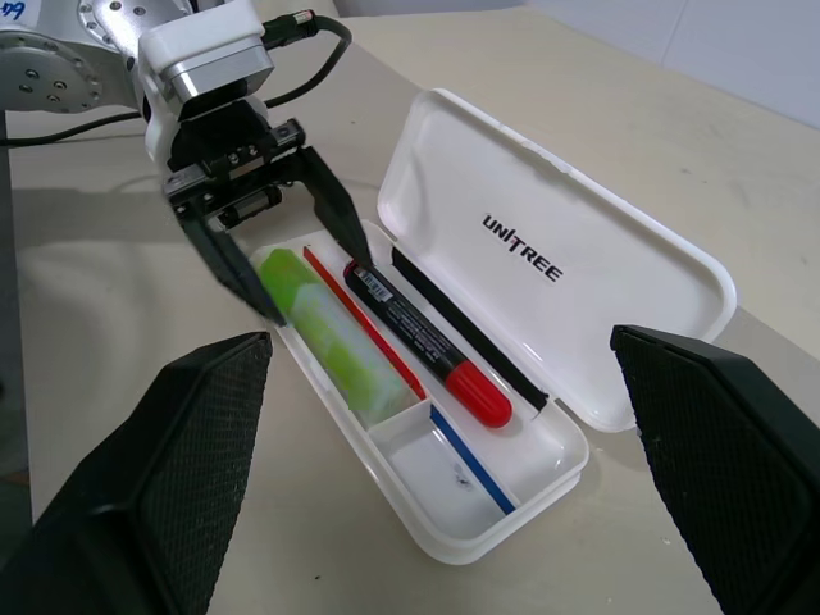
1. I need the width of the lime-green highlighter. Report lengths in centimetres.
2.6 centimetres
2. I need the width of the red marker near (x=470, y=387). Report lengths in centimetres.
1.6 centimetres
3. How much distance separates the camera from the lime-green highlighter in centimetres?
22.9 centimetres
